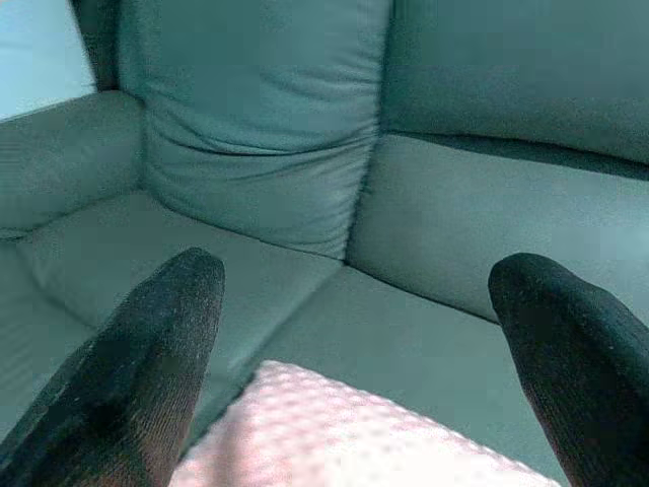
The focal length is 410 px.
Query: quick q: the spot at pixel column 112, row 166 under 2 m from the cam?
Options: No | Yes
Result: Yes
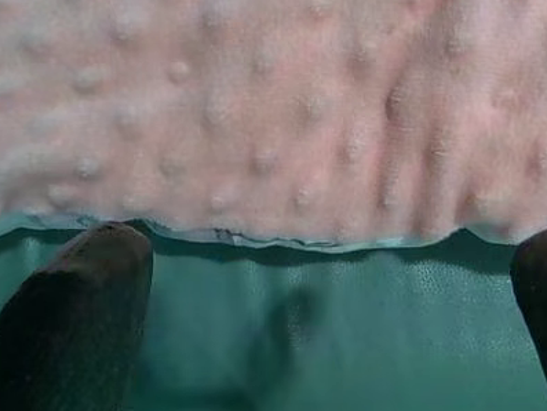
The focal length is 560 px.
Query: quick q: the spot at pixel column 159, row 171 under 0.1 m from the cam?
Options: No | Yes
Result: No
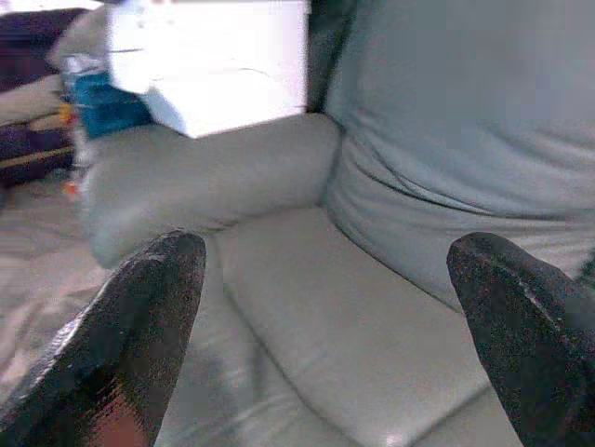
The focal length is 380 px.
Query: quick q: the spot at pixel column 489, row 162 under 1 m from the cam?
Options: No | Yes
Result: Yes
